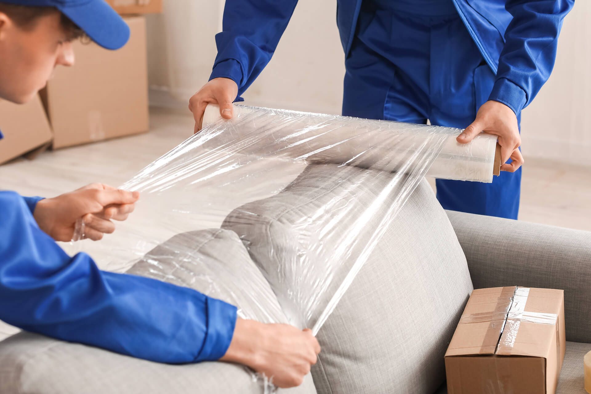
The maximum extent of the hand holding film roll located at (x=361, y=142) is roughly 0.51 m.
From the viewpoint of this photo, the blue trousers is 1.81 m away.
Going straight from the plastic-wrapped cushion located at (x=213, y=271) to the blue trousers located at (x=426, y=90) covers 0.72 m.
